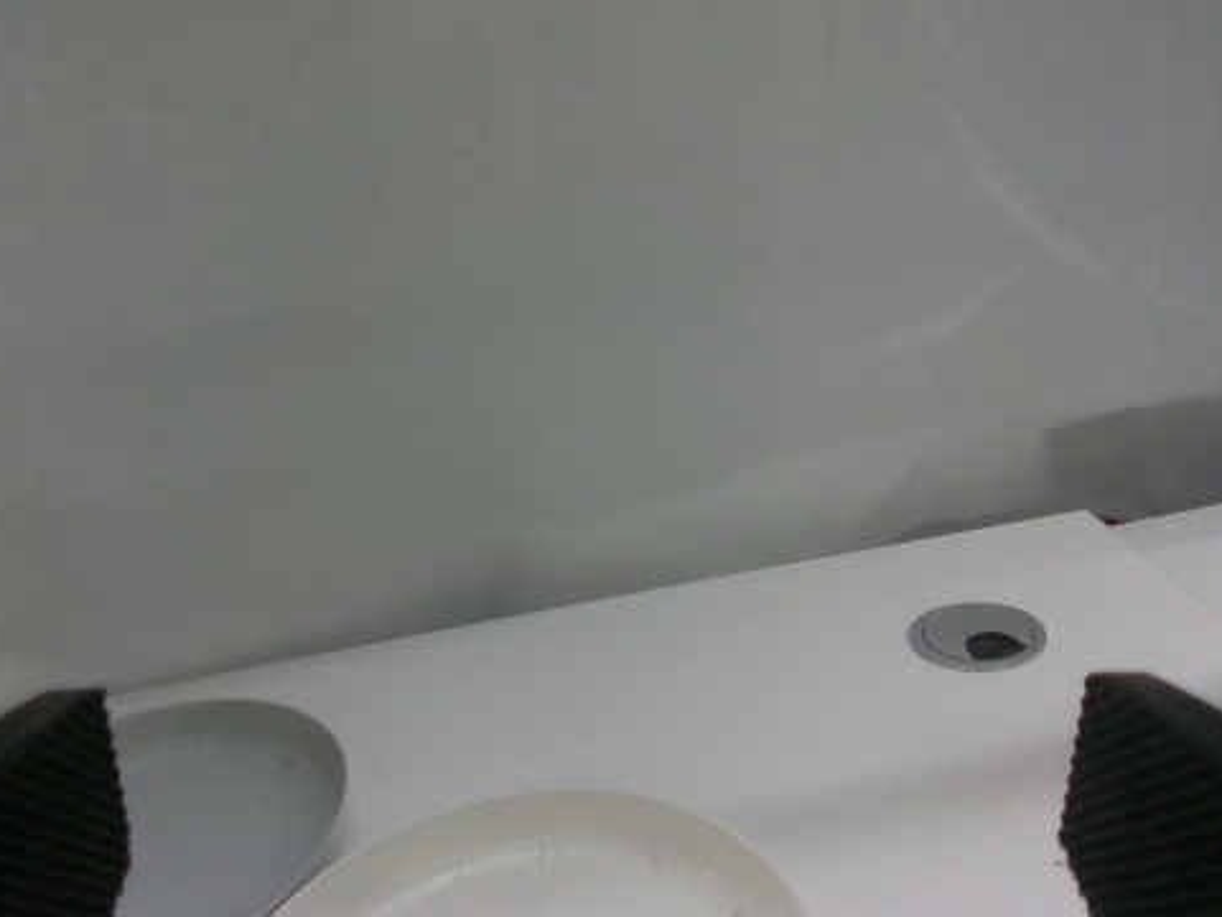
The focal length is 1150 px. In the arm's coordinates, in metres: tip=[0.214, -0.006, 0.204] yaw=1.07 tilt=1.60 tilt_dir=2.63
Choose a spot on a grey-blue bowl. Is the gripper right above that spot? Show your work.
Grey-blue bowl: at (212, 767)
Going straight down, the gripper lands: below the image
Offset right in the image ≈ -0.189 m
Offset up in the image ≈ 0.342 m
Image right, in the arm's axes = (cos(yaw), sin(yaw)) = (cos(1.07), sin(1.07)) = (0.480, 0.877)
Image up, in the arm's axes = (-sin(yaw), cos(yaw)) = (-0.877, 0.480)
Move = offset right × image right + offset up × image up = -0.189 × (0.480, 0.877) + 0.342 × (-0.877, 0.480) = (-0.391, -0.002) m
Target = tip + move = (0.214, -0.006) + (-0.391, -0.002) = (-0.177, -0.008) m
Distance to move = √((-0.391)² + (-0.002)²) = 0.391 m
Lined up (within 0.02 m)? 0.391 ≥ 0.02, so no
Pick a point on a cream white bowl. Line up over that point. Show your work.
Cream white bowl: at (533, 869)
Going straight down, the gripper lands: below the image
Offset right in the image ≈ -0.043 m
Offset up in the image ≈ 0.245 m
Image right, in the arm's axes = (cos(yaw), sin(yaw)) = (cos(1.07), sin(1.07)) = (0.480, 0.877)
Image up, in the arm's axes = (-sin(yaw), cos(yaw)) = (-0.877, 0.480)
Move = offset right × image right + offset up × image up = -0.043 × (0.480, 0.877) + 0.245 × (-0.877, 0.480) = (-0.236, 0.080) m
Target = tip + move = (0.214, -0.006) + (-0.236, 0.080) = (-0.022, 0.074) m
Distance to move = √((-0.236)² + 0.080²) = 0.249 m
Already lined up (within 0.02 m)? 0.249 ≥ 0.02, so no
